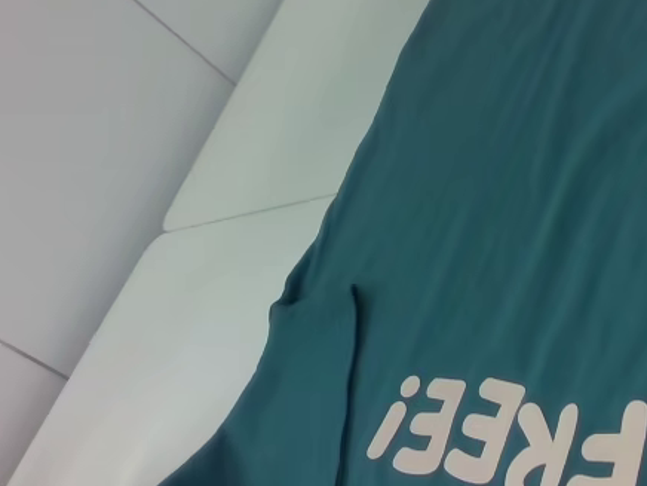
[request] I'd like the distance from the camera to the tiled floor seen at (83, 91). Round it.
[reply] about 95 cm
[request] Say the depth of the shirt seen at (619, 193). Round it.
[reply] about 46 cm
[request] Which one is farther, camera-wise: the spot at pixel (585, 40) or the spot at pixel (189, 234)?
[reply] the spot at pixel (189, 234)
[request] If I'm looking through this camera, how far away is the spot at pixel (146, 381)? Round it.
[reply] about 78 cm
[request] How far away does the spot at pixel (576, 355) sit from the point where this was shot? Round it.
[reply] about 42 cm
